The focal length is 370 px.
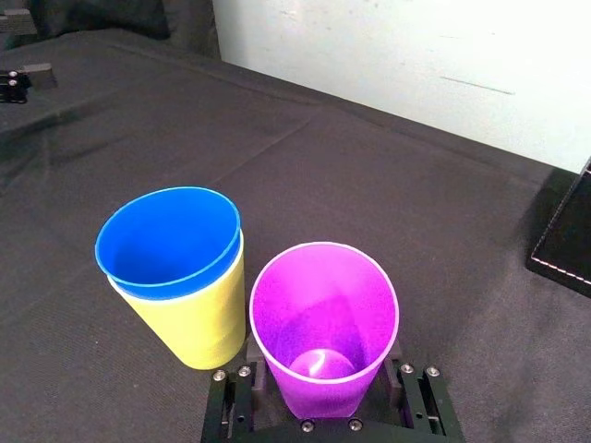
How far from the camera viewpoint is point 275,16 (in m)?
0.801

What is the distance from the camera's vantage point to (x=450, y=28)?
1.911 feet

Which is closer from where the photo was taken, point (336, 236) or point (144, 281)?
point (144, 281)

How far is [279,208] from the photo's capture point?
1.038 ft

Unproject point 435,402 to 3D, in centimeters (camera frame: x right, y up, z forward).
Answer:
(5.3, -6.9, 14.1)

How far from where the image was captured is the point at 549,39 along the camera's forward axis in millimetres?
507

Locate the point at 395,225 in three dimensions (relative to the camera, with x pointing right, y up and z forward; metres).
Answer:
(0.079, 0.001, 0.297)

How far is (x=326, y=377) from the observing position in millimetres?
196

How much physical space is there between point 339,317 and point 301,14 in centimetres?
75.3

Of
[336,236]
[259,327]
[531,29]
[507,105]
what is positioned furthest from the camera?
[507,105]

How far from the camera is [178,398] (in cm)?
20.2

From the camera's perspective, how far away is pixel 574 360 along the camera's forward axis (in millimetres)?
212

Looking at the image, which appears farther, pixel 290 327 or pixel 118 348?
pixel 118 348

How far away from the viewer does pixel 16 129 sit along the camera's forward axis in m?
0.429

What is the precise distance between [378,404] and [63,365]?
0.611ft

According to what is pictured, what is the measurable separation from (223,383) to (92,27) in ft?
2.654

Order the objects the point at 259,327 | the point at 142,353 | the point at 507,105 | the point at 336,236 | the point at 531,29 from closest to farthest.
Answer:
1. the point at 259,327
2. the point at 142,353
3. the point at 336,236
4. the point at 531,29
5. the point at 507,105

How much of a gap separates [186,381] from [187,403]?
0.042 feet

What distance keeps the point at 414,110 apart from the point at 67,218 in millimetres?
617

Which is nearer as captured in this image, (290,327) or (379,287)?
(379,287)

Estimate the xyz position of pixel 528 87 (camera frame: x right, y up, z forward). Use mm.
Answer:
(353, 216, 555)

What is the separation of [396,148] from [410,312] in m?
0.200

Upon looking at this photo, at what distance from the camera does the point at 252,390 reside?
0.480ft
